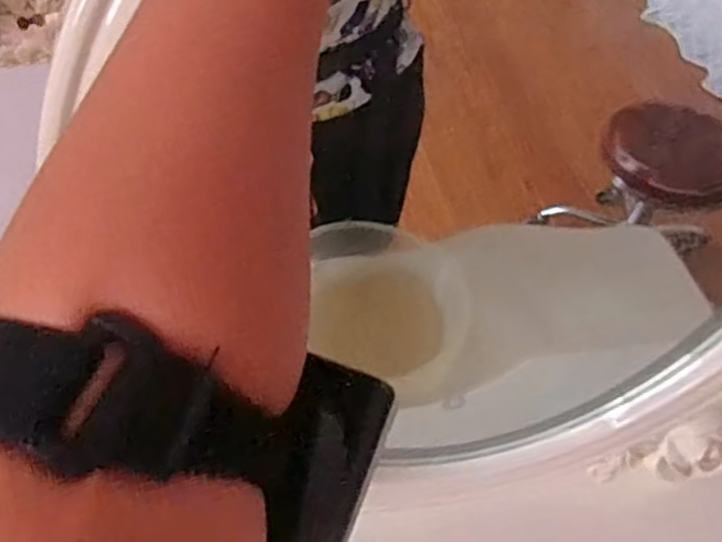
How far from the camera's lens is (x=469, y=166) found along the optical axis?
7.396 ft

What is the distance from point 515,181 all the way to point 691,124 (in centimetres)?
64.4

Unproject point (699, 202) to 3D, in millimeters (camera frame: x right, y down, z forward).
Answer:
(728, -161, 1675)

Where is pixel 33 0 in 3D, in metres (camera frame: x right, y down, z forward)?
(-0.183, -0.151, 0.366)

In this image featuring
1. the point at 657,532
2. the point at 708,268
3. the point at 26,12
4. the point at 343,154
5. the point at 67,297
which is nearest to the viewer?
the point at 67,297

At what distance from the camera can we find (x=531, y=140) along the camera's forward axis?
2.232m

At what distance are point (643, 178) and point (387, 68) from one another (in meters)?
0.984

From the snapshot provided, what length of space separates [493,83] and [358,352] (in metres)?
1.558

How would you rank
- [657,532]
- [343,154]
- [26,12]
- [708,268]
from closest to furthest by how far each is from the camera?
1. [26,12]
2. [657,532]
3. [343,154]
4. [708,268]

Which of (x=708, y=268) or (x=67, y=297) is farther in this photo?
(x=708, y=268)

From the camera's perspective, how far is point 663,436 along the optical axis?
27.86 inches

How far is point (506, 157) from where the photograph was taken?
2232 mm

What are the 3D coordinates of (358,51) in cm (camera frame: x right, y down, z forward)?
(-0.6, -27.4, 87.0)

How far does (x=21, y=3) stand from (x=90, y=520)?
34.4 cm

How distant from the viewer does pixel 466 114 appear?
7.500ft

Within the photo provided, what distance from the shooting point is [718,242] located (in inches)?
78.20

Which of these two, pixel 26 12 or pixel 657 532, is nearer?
pixel 26 12

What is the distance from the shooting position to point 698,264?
6.647ft

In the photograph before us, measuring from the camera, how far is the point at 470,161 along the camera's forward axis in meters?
2.255

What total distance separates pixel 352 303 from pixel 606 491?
380mm

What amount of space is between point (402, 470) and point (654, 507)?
0.252 m

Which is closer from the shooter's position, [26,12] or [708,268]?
[26,12]

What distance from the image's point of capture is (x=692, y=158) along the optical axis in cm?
164.7
